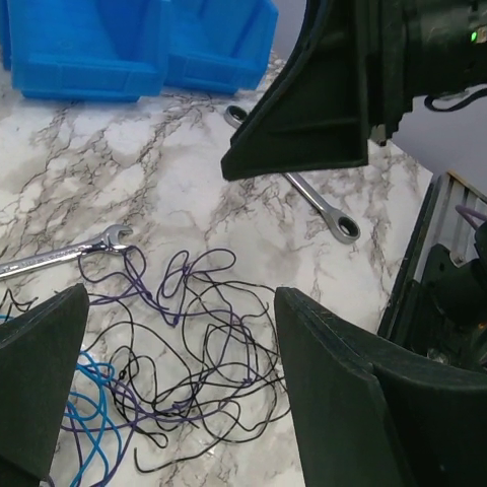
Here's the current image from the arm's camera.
Prompt: If you covered the right half of this photo with your hand, would most of the wrench near (x=341, y=223) still be visible?
Response: no

Prompt: Someone sees this photo directly on a screen. Which half, right or left, should they look at to find the wrench near (x=341, y=223)?
Response: right

